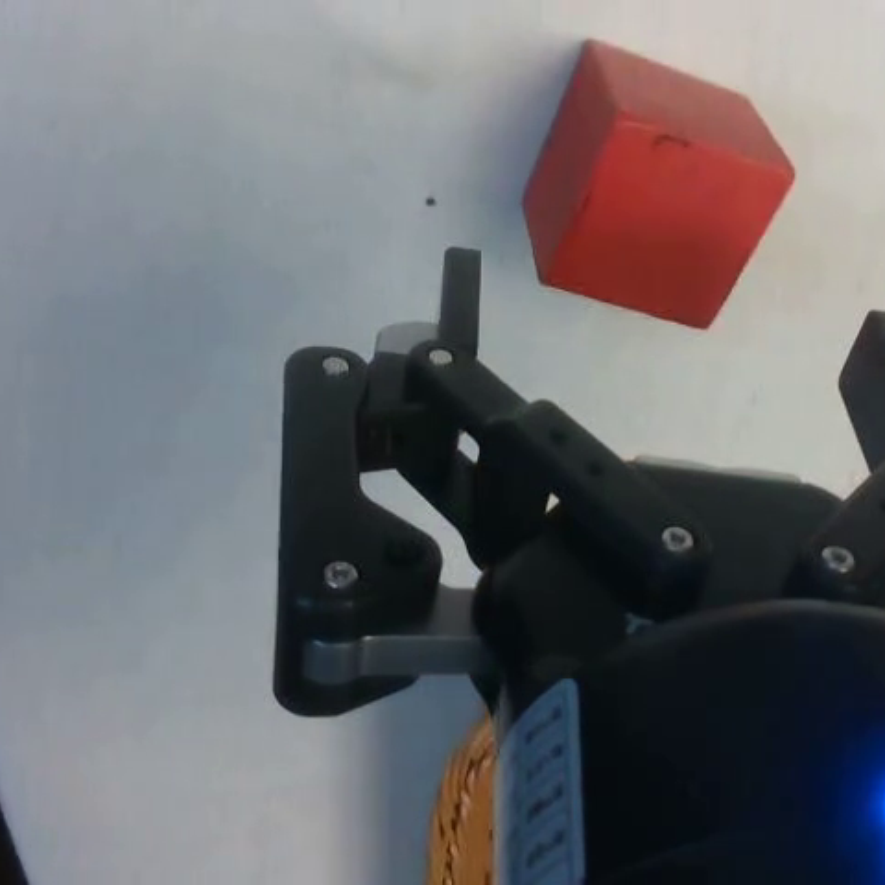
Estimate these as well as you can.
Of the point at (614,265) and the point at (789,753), the point at (614,265) is lower.
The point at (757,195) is 55 mm above the tabletop.
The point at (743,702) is 235 mm above the tabletop.
